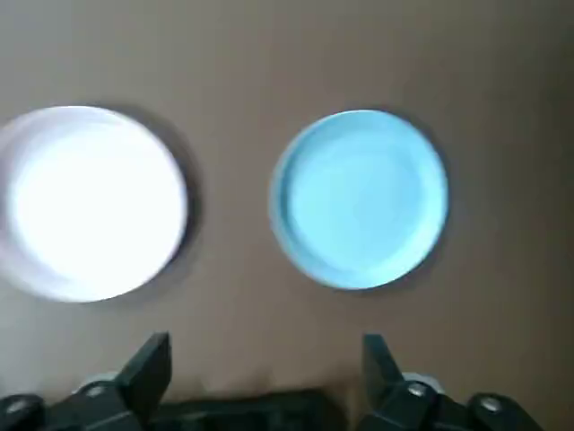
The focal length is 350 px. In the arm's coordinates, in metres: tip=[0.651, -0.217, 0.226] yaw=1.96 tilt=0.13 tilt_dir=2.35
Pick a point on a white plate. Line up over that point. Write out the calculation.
White plate: at (94, 195)
Where the gripper would land: (256, 255)
Gap right in the image ~ -0.160 m
Gap up in the image ~ 0.065 m
Image right, in the arm's axes = (cos(yaw), sin(yaw)) = (cos(1.96), sin(1.96)) = (-0.379, 0.925)
Image up, in the arm's axes = (-sin(yaw), cos(yaw)) = (-0.925, -0.379)
Move = gap right * image right + gap up * image up = -0.160 * (-0.379, 0.925) + 0.065 * (-0.925, -0.379) = (0.001, -0.173) m
Target = tip + move = (0.651, -0.217) + (0.001, -0.173) = (0.652, -0.390) m
Distance to move = sqrt(0.001**2 + (-0.173)**2) = 0.173 m
Lined up already (within 0.02 m)? 0.173 >= 0.02, so no
